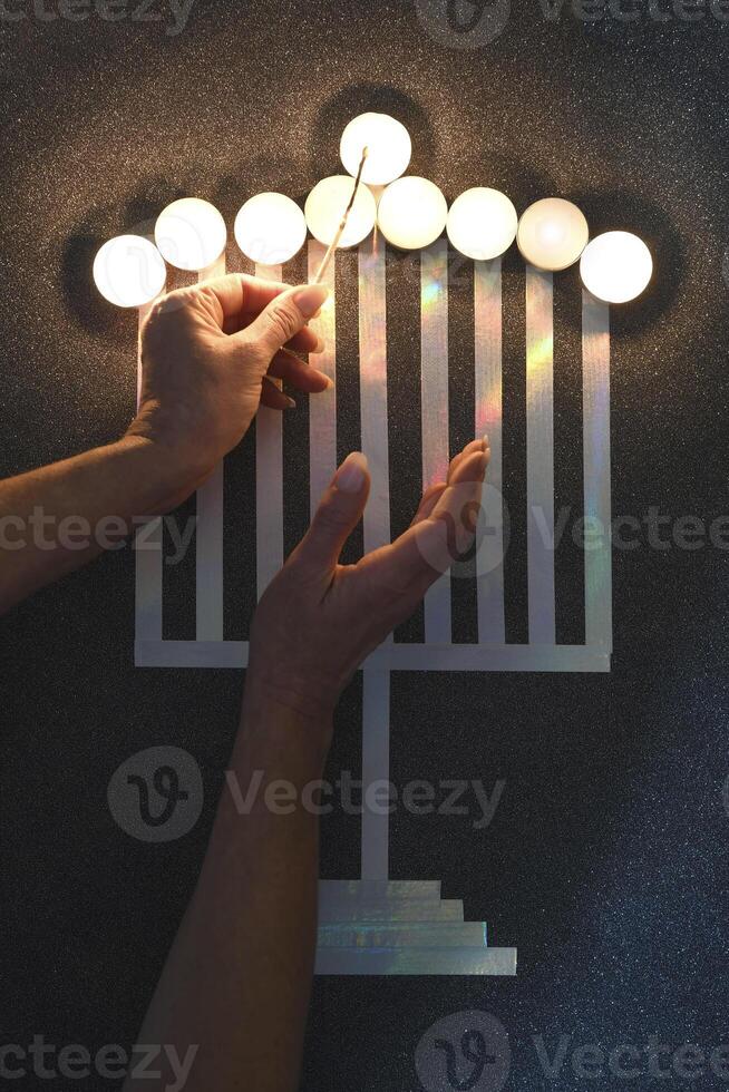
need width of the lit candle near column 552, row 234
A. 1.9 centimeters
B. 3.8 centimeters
B.
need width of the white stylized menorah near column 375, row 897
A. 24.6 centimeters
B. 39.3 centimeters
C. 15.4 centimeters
A.
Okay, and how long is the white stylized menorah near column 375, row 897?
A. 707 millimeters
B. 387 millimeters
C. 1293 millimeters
B.
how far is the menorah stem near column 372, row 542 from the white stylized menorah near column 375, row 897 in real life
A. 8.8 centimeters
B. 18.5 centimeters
B.
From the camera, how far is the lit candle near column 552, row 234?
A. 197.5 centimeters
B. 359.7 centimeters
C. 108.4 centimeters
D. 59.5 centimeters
D.
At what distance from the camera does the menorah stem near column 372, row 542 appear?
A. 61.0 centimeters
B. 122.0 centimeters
A.
